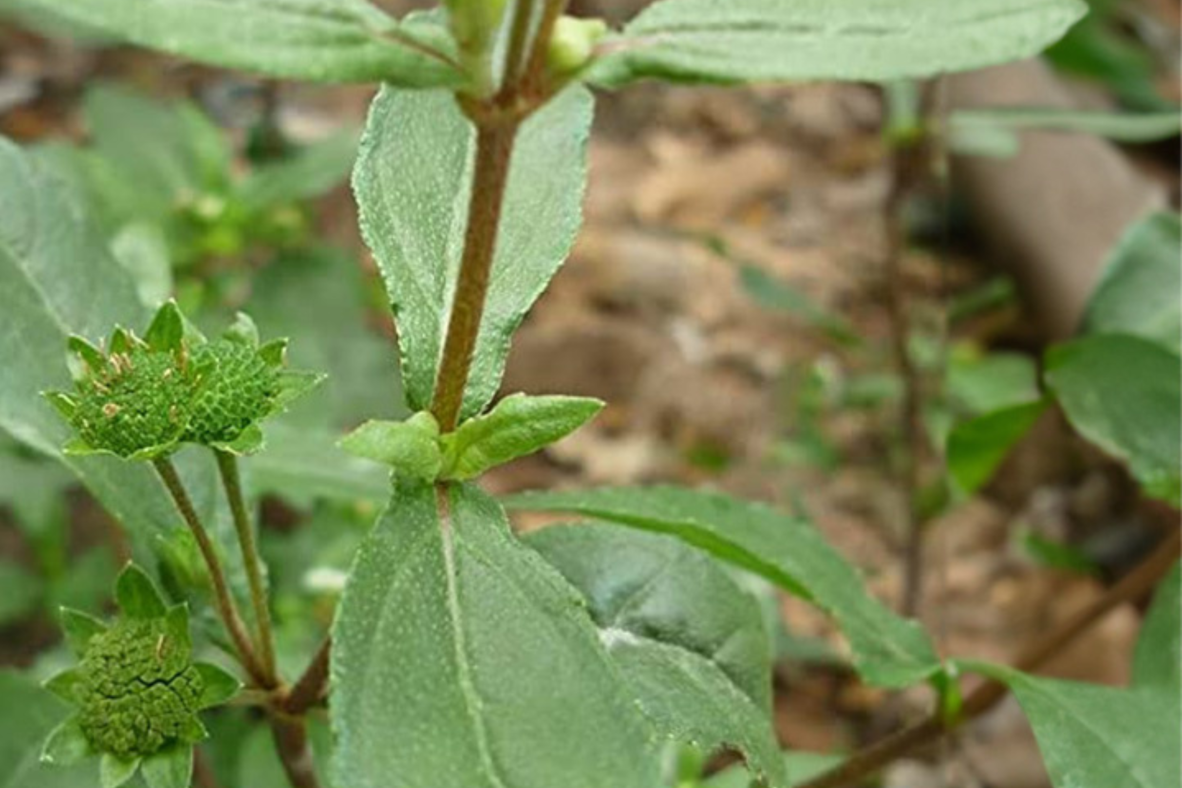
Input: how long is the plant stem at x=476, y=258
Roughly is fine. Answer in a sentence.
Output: The length of the plant stem at x=476, y=258 is about 2 centimetres.
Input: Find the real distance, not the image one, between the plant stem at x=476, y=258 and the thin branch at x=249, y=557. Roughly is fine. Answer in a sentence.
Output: The distance separating the plant stem at x=476, y=258 and the thin branch at x=249, y=557 is roughly 3 centimetres.
